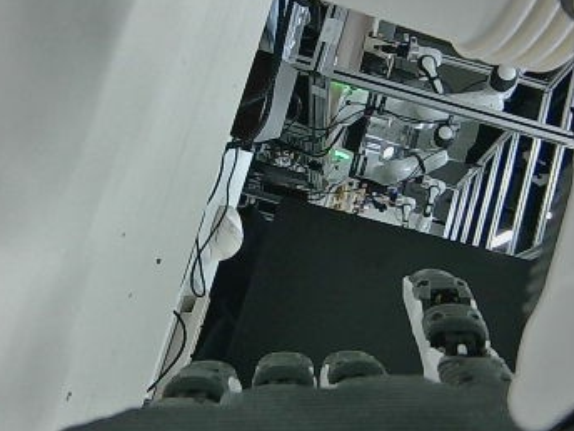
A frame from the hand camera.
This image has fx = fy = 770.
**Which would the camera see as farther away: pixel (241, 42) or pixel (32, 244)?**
pixel (241, 42)

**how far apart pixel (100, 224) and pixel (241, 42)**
approx. 19.2 centimeters

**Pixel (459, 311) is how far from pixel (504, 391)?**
approx. 9.6 centimeters

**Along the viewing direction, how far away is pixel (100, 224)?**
approx. 29.7 centimeters

